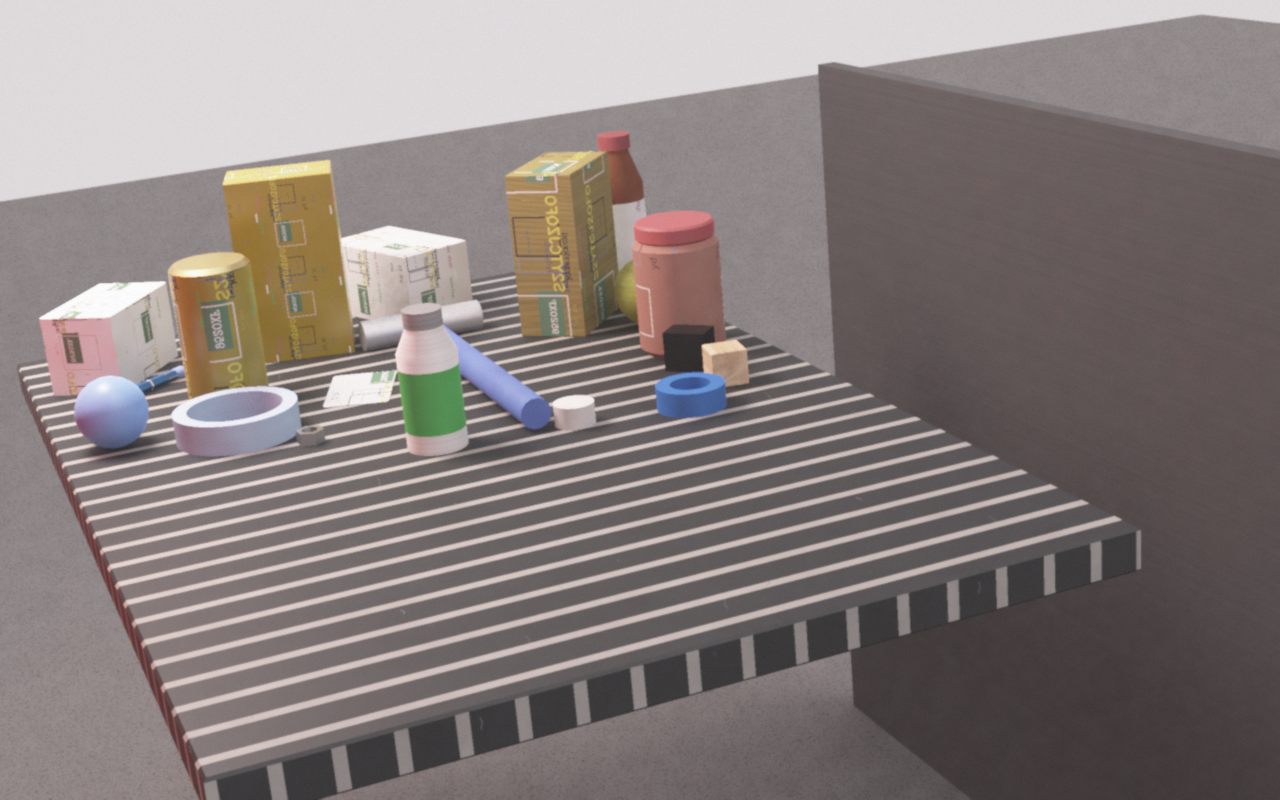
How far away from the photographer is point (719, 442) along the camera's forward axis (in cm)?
139.5

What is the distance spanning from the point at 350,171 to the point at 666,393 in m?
4.522

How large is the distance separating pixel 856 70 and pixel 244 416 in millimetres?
777

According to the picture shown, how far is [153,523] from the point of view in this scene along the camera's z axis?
133.5 cm

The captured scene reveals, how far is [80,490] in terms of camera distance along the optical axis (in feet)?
4.641

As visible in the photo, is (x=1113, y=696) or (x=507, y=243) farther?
(x=507, y=243)

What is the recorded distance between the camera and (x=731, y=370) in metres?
1.515

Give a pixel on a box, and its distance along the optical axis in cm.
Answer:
[404, 271], 174.0 cm

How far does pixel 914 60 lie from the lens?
6972 mm

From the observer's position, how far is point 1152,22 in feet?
24.176

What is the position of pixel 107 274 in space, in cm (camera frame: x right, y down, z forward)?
(-133.8, -31.5, 477.8)

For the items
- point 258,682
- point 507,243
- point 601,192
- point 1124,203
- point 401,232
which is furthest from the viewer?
point 507,243

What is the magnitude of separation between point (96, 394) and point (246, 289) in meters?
0.153

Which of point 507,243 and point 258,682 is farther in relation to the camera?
point 507,243

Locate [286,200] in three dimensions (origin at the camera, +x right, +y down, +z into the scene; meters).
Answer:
(-0.308, -0.174, 1.655)

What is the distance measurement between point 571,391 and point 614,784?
740 mm

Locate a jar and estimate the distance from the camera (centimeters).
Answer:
(676, 276), 157.2 centimeters

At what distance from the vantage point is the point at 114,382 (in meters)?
1.484

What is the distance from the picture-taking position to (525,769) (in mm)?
2188
